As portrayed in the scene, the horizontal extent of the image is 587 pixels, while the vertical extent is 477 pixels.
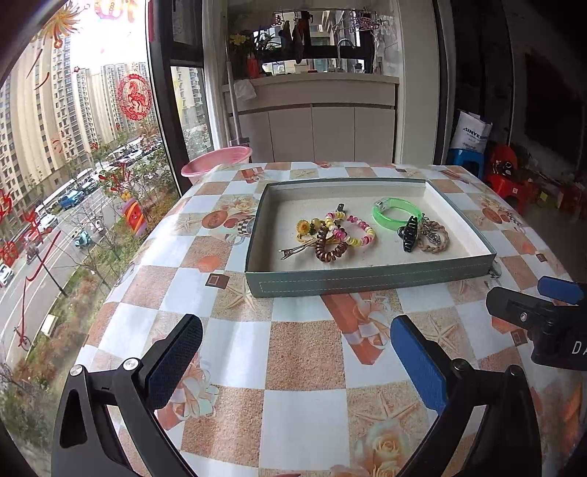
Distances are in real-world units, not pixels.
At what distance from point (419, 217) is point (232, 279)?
0.262 meters

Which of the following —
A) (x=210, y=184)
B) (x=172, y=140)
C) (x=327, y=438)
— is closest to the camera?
(x=327, y=438)

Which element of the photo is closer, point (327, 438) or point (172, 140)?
point (327, 438)

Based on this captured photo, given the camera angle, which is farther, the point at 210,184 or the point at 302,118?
the point at 302,118

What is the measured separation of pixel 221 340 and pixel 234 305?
0.138ft

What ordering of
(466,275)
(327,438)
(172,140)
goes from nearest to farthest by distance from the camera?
1. (327,438)
2. (466,275)
3. (172,140)

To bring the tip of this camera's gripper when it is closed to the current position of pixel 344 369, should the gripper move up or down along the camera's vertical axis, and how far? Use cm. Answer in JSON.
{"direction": "down", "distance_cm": 6.0}

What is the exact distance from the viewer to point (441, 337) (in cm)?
16.8

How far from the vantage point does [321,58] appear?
140.0 cm

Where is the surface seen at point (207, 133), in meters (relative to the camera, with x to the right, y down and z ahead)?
(-0.640, -0.851, 1.396)

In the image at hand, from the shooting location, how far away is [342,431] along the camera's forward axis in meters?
0.122

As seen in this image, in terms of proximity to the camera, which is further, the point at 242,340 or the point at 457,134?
the point at 457,134

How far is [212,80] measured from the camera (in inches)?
43.80

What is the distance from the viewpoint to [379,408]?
131 mm

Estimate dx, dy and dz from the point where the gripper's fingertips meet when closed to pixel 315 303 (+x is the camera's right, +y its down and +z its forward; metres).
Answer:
(0.019, 0.016, 0.086)

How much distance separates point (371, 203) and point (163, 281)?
0.327 meters

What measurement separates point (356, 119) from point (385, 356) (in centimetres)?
152.5

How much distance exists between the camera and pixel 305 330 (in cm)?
19.4

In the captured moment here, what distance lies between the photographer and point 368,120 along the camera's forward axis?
1289 mm

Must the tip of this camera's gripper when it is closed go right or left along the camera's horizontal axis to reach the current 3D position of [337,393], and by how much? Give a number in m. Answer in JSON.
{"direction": "right", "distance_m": 0.032}

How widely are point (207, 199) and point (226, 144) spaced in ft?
4.204

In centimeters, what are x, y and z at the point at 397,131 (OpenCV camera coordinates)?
(69.9, -82.4, 130.0)

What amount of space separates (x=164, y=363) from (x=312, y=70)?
2.142 m

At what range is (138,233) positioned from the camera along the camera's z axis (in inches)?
33.02

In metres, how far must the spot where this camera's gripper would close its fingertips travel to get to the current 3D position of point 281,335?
0.074

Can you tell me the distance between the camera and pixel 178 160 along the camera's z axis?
3.476 feet

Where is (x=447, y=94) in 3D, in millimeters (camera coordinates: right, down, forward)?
(978, -1015, 954)
